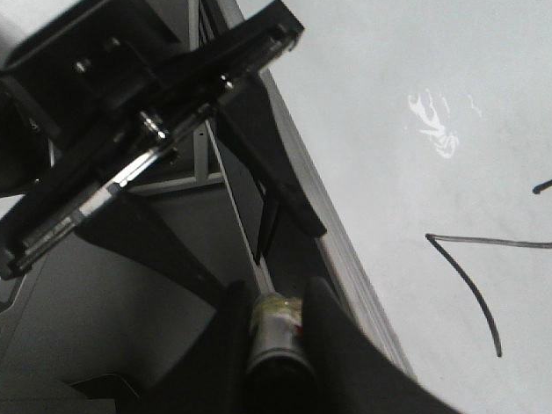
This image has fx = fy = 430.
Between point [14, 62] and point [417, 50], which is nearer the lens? Point [14, 62]
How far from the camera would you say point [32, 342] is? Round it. 1.06 metres
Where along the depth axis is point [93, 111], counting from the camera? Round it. 0.15 metres
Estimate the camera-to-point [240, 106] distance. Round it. 0.17 metres
